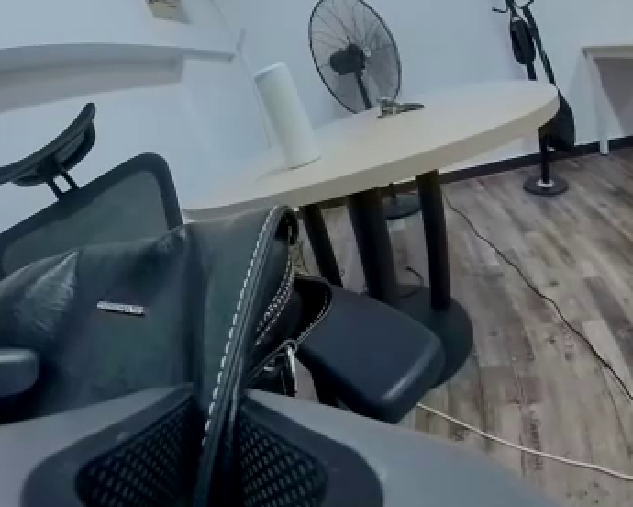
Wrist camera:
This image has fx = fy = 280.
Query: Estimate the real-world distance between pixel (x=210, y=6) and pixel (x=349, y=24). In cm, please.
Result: ~105.2 centimetres
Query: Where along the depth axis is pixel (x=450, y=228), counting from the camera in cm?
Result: ~163.8 centimetres
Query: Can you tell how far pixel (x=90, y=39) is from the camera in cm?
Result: ~67.8 centimetres
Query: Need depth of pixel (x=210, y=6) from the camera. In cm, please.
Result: ~157.2 centimetres
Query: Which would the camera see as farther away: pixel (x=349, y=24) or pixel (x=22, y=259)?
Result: Pixel (x=349, y=24)
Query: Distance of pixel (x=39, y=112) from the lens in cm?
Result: ~58.7 centimetres
